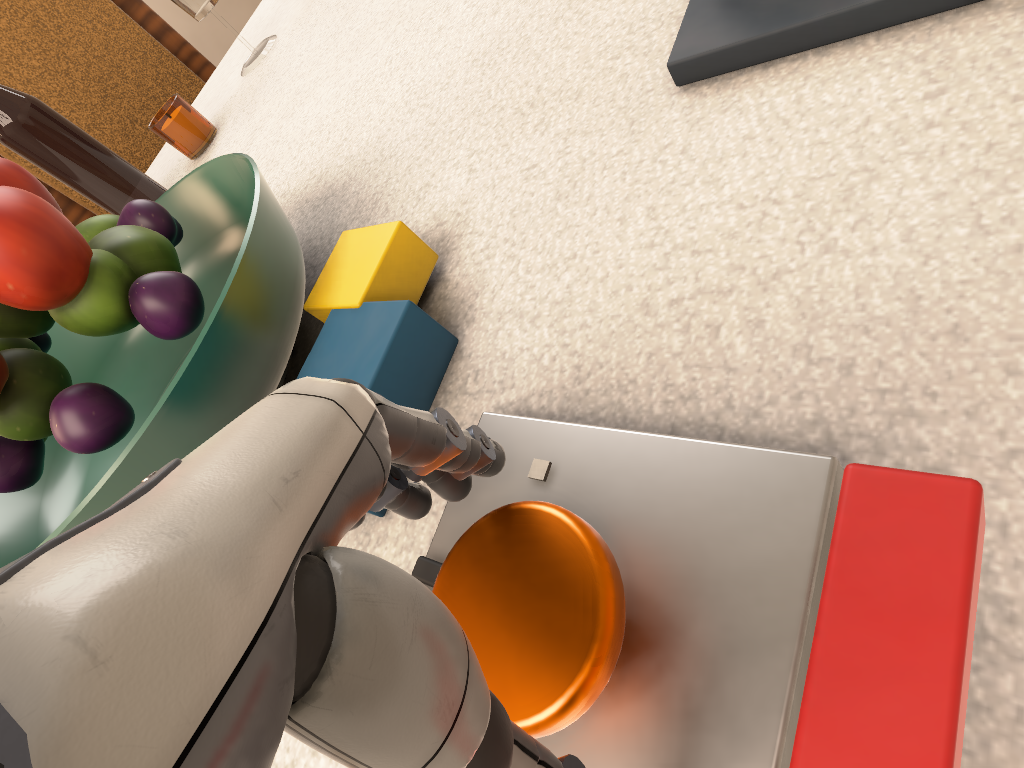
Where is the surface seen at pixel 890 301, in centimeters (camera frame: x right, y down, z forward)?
(13.1, -2.9, 20.7)

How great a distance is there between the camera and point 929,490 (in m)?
0.12

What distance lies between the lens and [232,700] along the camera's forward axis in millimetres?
70

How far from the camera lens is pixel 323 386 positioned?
0.431 ft

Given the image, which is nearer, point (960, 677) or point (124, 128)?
point (960, 677)

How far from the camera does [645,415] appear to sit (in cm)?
24.3

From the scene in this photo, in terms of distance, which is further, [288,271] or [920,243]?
[288,271]

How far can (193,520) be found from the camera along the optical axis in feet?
0.27

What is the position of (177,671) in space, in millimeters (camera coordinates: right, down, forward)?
(-38, 32, 67)

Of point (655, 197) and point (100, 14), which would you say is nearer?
point (655, 197)

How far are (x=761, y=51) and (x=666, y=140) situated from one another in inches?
2.27

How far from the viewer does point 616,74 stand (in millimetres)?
368

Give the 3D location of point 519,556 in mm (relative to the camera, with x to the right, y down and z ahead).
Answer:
(2, 55, 191)

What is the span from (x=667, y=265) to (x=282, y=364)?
0.24 m

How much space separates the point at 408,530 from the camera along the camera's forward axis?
0.29 metres

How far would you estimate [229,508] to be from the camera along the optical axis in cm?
8.8

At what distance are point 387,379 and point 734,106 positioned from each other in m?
0.22

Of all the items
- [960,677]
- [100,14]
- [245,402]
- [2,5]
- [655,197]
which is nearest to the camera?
[960,677]

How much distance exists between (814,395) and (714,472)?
0.149 ft

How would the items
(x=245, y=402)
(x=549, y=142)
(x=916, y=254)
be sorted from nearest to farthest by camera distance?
(x=916, y=254) → (x=245, y=402) → (x=549, y=142)

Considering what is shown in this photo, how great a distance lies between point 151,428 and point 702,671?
27.8cm

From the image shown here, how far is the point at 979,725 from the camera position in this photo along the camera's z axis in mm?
147

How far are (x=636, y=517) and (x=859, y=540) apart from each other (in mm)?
93
